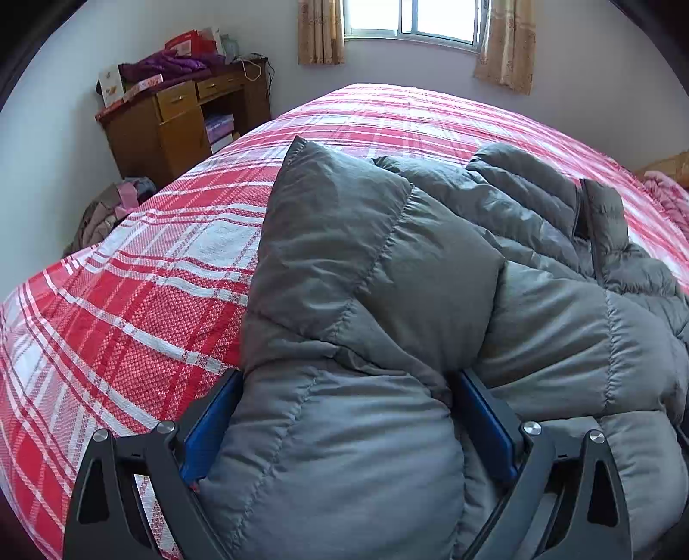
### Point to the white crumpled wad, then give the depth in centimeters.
I'd need a view that shows the white crumpled wad, and this one doesn't.

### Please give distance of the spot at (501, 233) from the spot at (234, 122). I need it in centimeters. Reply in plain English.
Approximately 196.0 centimeters.

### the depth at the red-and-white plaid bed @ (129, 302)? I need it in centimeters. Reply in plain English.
13.4 centimeters or so.

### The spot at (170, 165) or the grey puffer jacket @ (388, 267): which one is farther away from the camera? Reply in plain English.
the spot at (170, 165)

